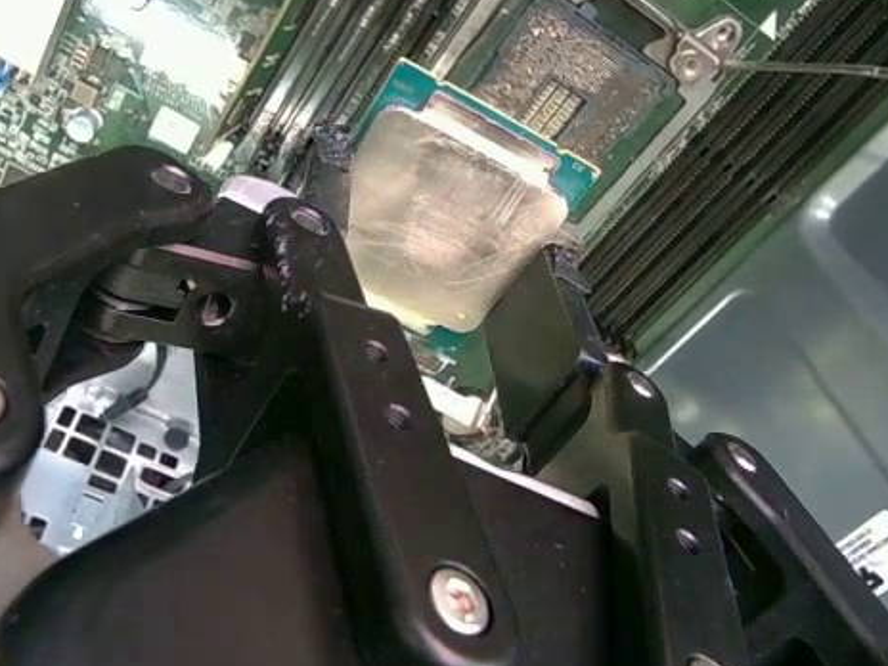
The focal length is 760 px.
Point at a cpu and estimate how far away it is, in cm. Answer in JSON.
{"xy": [450, 224], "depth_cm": 14.7}
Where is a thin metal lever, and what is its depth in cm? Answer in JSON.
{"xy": [846, 67], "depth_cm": 22.3}
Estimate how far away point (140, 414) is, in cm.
31.9
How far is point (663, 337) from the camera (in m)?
0.277
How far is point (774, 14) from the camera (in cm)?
21.7
